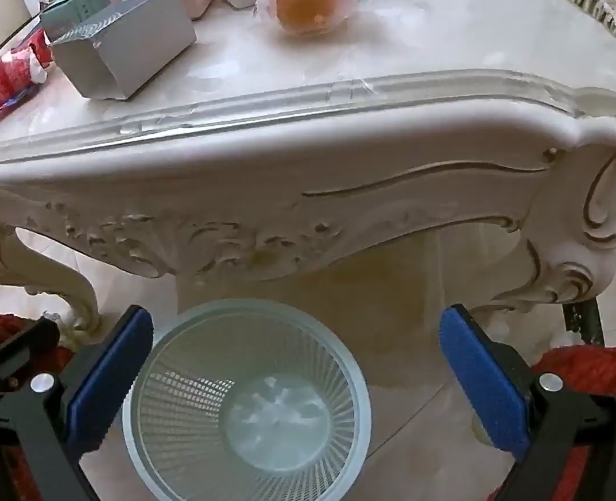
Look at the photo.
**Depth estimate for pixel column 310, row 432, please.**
17.7 inches

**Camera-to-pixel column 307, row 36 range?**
6.4 inches

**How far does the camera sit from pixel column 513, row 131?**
5.7 inches

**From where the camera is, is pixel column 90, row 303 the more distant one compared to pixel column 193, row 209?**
Yes

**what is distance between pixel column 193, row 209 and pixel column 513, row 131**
7.8 inches

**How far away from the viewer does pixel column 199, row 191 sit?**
8.2 inches

